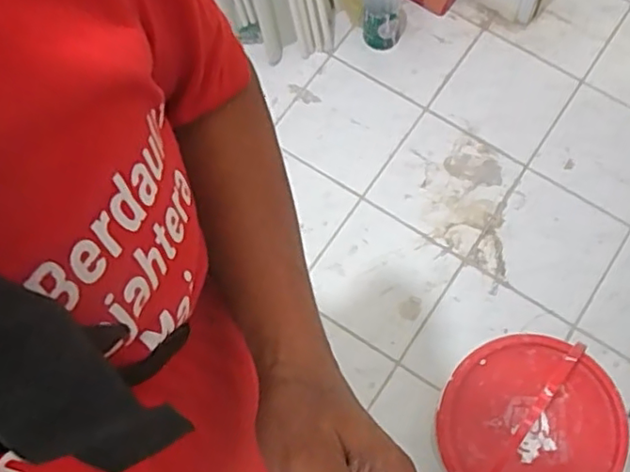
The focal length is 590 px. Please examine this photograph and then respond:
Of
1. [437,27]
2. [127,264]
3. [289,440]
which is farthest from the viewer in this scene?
[437,27]

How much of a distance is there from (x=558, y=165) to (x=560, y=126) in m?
0.115

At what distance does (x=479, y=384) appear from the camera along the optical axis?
958mm

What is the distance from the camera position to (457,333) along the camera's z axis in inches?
53.05

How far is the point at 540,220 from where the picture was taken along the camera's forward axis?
1441mm

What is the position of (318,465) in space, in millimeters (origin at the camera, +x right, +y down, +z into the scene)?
(2, 106, 262)

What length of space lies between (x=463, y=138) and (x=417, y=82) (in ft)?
0.662

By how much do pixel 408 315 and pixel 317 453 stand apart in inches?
44.93

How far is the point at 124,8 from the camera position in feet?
0.780

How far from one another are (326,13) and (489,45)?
0.463 metres

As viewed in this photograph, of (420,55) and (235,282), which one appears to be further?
(420,55)

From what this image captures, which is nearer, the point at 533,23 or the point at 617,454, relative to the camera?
the point at 617,454

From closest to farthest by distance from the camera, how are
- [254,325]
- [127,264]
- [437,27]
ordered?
[127,264], [254,325], [437,27]

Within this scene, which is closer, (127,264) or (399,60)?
(127,264)

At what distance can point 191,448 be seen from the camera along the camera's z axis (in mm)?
316

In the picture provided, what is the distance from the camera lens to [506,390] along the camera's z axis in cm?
94.6

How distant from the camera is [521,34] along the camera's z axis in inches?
65.76

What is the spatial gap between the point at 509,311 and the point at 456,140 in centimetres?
47.6

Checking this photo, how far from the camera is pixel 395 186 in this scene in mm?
1516

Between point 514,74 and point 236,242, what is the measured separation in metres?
1.475

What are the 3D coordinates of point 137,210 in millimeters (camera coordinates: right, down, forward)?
(-65, -9, 233)

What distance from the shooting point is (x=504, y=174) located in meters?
1.508

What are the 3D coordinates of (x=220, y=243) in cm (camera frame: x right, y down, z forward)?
(-5.2, 0.6, 34.3)
